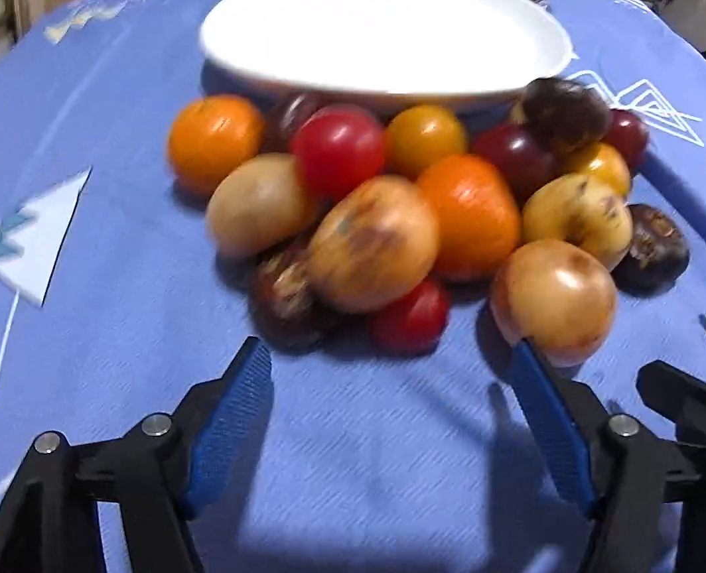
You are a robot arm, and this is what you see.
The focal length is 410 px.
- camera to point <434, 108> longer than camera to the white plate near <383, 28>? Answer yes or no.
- No
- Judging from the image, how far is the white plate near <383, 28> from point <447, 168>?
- 20.0 cm
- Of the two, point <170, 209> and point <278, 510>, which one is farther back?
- Point <170, 209>
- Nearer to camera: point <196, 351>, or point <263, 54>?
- Point <196, 351>
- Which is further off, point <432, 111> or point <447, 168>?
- Point <432, 111>
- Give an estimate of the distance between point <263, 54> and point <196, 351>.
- 20.7 cm
